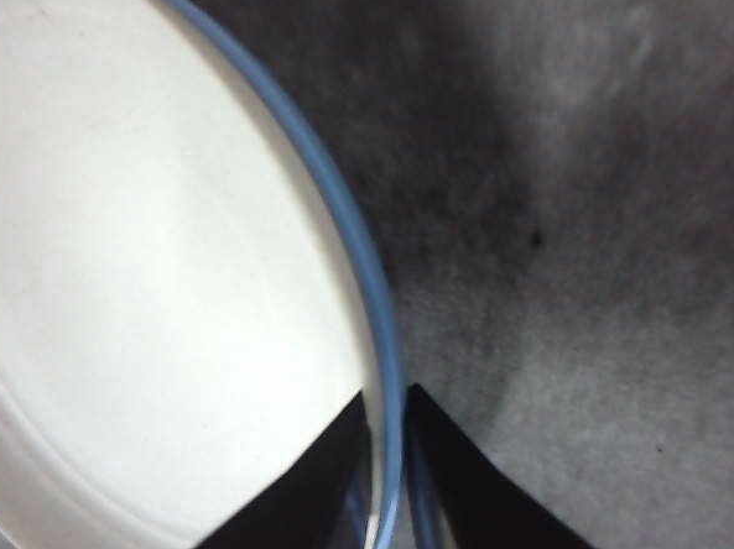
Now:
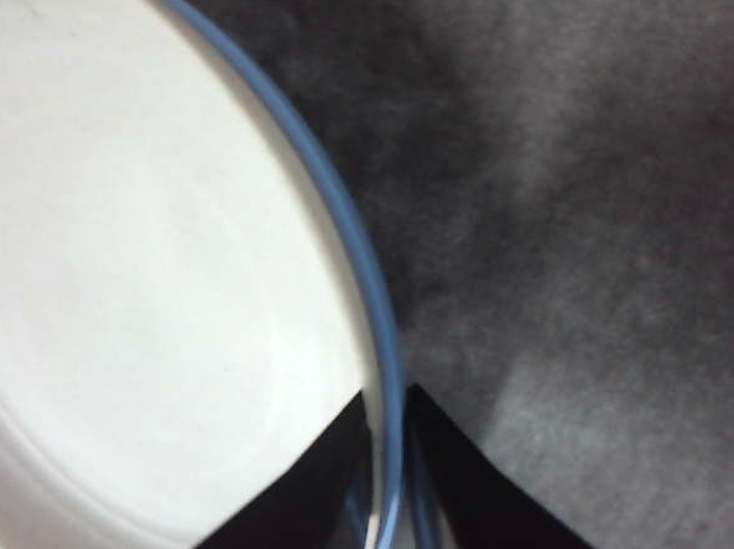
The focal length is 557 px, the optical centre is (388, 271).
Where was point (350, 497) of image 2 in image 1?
on the gripper
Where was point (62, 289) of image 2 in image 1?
out of view
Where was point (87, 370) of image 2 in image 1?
out of view
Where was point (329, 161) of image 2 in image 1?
moved
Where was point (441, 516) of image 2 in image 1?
on the gripper
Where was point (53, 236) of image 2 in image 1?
out of view
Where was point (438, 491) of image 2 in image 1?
on the gripper
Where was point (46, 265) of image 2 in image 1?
out of view
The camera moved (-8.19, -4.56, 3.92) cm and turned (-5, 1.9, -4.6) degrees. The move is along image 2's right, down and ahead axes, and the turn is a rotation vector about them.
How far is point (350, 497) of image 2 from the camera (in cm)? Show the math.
In image 1: it moves with the camera, so can't triangulate
Depth by eye: about 8.6 cm
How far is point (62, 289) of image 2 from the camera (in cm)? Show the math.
In image 1: out of view, so can't triangulate
Depth by eye: about 17.3 cm
